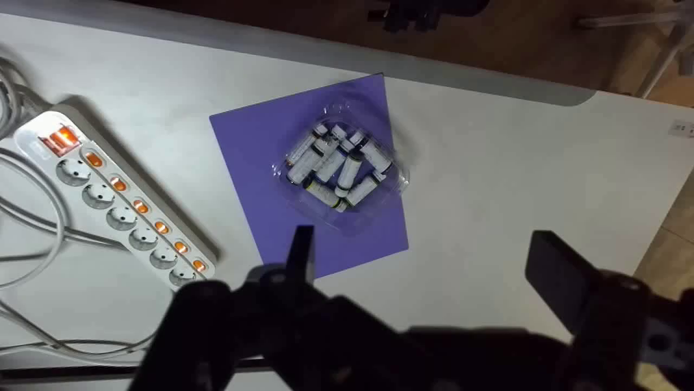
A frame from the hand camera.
measured depth of the strip at (120, 197): 21.4 inches
the purple sheet at (239, 157) camera range: 23.4 inches
the tabletop at (487, 180) depth: 28.4 inches
pixel (329, 86) depth value: 22.7 inches
real distance the master switch at (64, 137) to the tabletop at (487, 180): 25.5 inches
more remote of pixel (129, 132) and pixel (537, 202): Pixel (537, 202)
lens-to-master switch at (64, 137) distance: 19.5 inches
3D distance between the strip at (120, 197) and pixel (537, 202): 28.3 inches
